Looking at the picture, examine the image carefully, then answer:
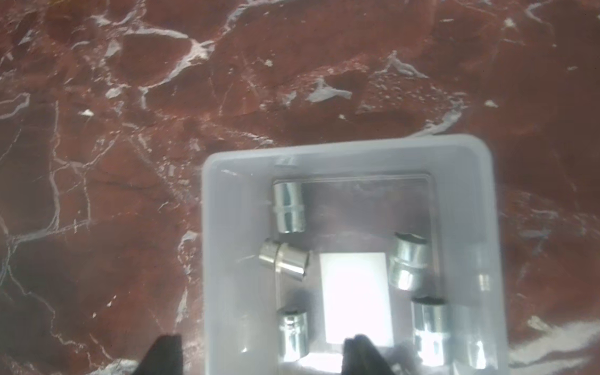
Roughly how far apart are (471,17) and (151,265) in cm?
23.9

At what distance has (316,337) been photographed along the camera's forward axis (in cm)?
21.5

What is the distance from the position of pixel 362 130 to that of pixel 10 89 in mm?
289

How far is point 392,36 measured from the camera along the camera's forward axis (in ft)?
0.68

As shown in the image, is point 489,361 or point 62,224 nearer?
point 489,361

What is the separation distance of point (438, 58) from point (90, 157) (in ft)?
0.79

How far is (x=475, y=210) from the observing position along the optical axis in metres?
0.14

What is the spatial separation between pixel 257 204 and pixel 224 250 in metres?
0.04

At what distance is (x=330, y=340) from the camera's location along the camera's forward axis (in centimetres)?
21.3

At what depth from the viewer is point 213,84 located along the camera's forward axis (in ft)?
0.76

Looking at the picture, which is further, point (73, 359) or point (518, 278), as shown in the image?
point (73, 359)

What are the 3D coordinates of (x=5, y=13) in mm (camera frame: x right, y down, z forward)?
(-257, -141, 273)

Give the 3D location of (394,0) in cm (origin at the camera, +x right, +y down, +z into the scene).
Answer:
(5.4, -10.0, 20.5)

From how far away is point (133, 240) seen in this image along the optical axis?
24.4 centimetres

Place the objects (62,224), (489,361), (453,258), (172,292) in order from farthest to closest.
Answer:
(62,224)
(172,292)
(453,258)
(489,361)

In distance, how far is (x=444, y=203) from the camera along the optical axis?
19.4 cm

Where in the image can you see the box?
(337,152)

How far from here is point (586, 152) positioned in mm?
188
